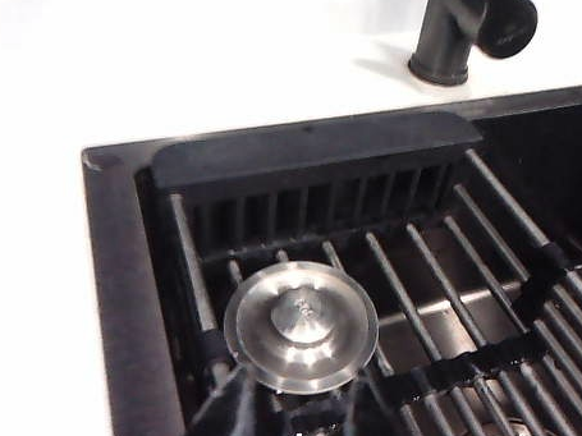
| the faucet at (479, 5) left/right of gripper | right |
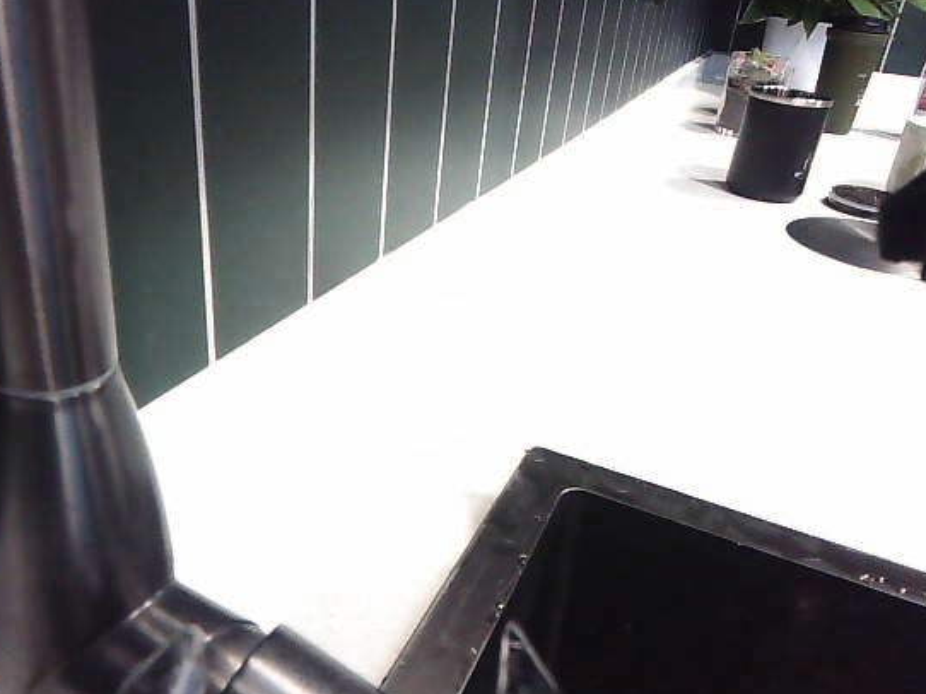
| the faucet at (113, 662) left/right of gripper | left |
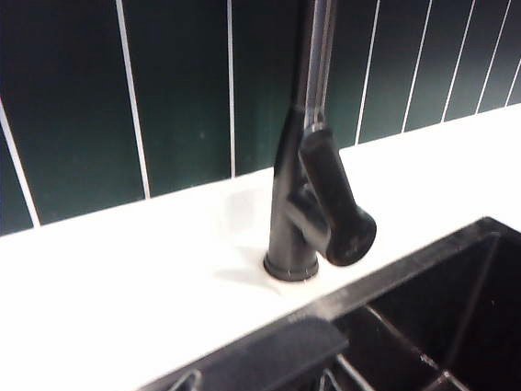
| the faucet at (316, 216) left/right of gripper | right |
